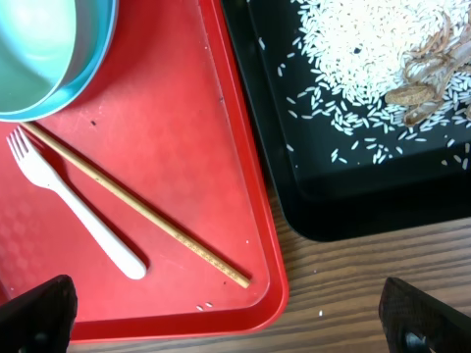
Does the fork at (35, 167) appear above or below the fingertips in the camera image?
The fork at (35, 167) appears above the fingertips in the camera image.
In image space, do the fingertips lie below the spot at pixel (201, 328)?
No.
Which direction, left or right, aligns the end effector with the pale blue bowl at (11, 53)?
My answer: left.
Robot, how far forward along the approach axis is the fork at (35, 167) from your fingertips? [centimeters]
Still 15.5 centimeters.
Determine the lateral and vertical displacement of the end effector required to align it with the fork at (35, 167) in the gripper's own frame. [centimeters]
Shift 15.1 centimeters left and 2.6 centimeters down.
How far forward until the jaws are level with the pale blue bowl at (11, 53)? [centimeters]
16.6 centimeters in the pointing direction.
